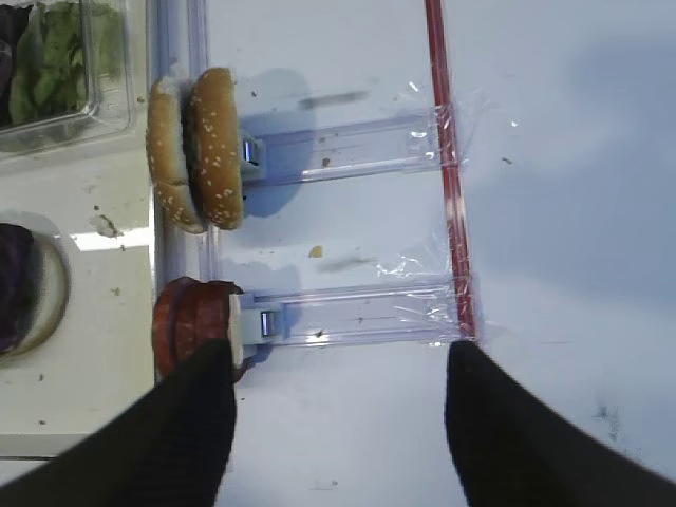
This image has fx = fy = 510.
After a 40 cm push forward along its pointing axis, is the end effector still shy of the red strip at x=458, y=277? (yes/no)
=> no
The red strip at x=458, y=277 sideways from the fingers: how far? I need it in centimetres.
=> right 7.3 cm
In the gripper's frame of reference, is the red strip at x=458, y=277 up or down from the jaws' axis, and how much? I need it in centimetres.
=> down 6.4 cm
